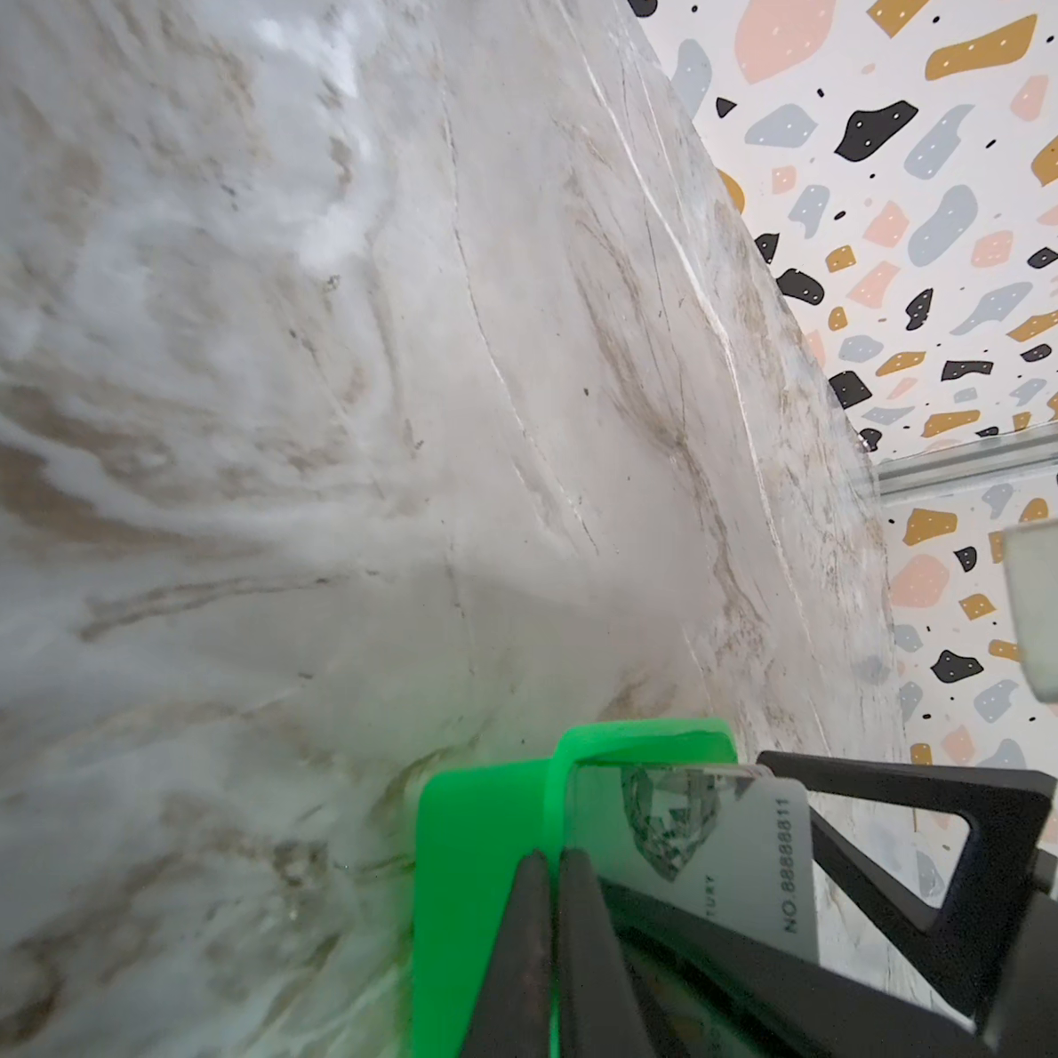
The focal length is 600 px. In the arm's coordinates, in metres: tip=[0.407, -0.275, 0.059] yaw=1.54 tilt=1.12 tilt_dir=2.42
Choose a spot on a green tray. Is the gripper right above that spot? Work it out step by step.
Green tray: at (487, 811)
Spot straight below the gripper: (458, 868)
Error right in the image ≈ 0.002 m
Error up in the image ≈ 0.009 m
Image right, in the arm's axes = (cos(yaw), sin(yaw)) = (cos(1.54), sin(1.54)) = (0.031, 1.000)
Image up, in the arm's axes = (-sin(yaw), cos(yaw)) = (-1.000, 0.031)
Move = error right × image right + error up × image up = 0.002 × (0.031, 1.000) + 0.009 × (-1.000, 0.031) = (-0.009, 0.002) m
Target = tip + move = (0.407, -0.275) + (-0.009, 0.002) = (0.398, -0.273) m
Distance to move = √((-0.009)² + 0.002²) = 0.009 m
Lined up (within 0.02 m)? 0.009 < 0.02, so yes
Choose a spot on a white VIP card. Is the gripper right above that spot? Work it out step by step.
White VIP card: at (660, 837)
Spot straight below the gripper: (458, 868)
Error right in the image ≈ 0.024 m
Error up in the image ≈ 0.005 m
Image right, in the arm's axes = (cos(yaw), sin(yaw)) = (cos(1.54), sin(1.54)) = (0.031, 1.000)
Image up, in the arm's axes = (-sin(yaw), cos(yaw)) = (-1.000, 0.031)
Move = error right × image right + error up × image up = 0.024 × (0.031, 1.000) + 0.005 × (-1.000, 0.031) = (-0.004, 0.024) m
Target = tip + move = (0.407, -0.275) + (-0.004, 0.024) = (0.403, -0.251) m
Distance to move = √((-0.004)² + 0.024²) = 0.024 m
Lined up (within 0.02 m)? 0.024 ≥ 0.02, so no
